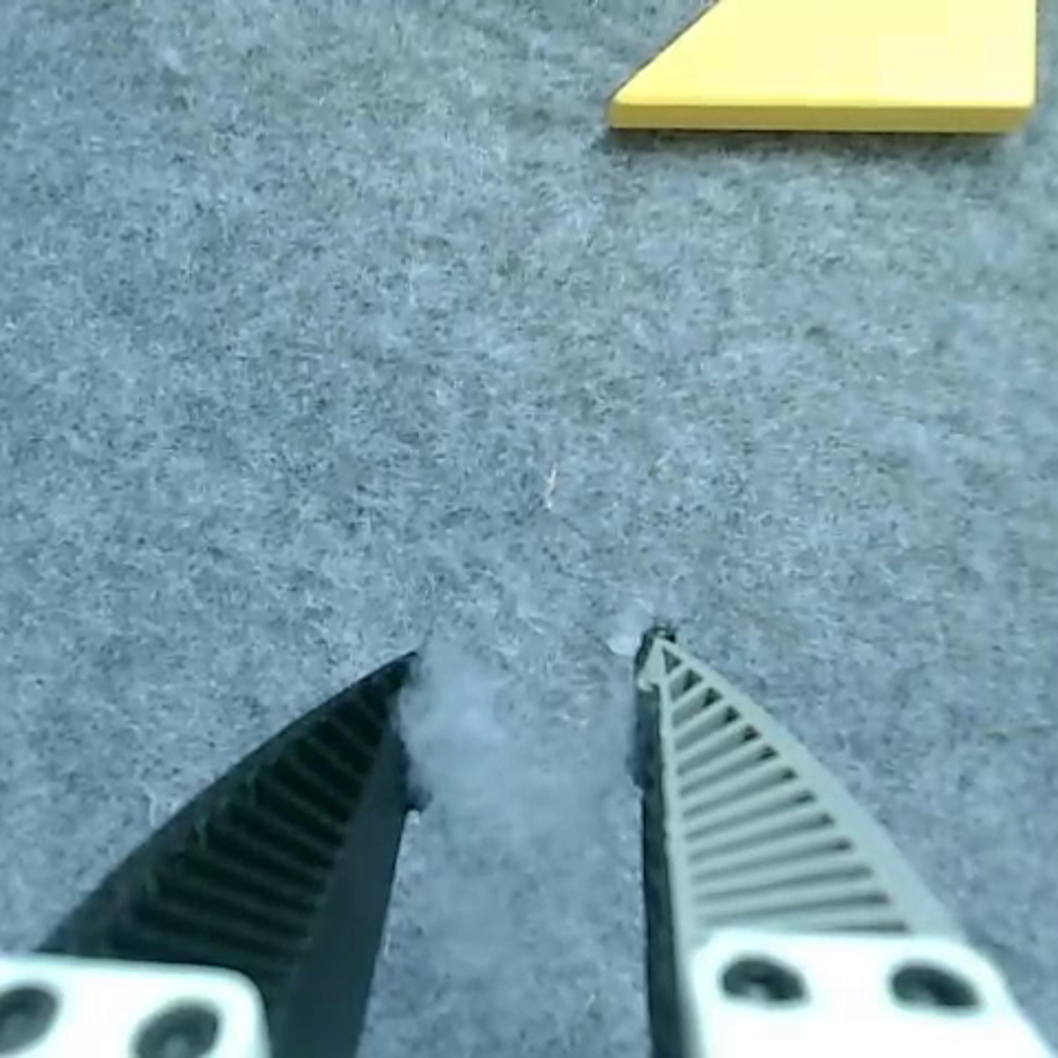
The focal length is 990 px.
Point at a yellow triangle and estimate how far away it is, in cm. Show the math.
Position in the image: (845, 56)
Edge pixels: (642, 67), (1037, 67)
Span in the image = 1037 - 642 = 395 px
Real span ~ 6.3 cm
Distance = focal length * real span / span in the image = 990 * 6.3 / 395 = 15.8 cm
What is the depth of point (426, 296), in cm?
17.6
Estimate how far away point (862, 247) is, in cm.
16.9
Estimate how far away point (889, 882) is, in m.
0.088
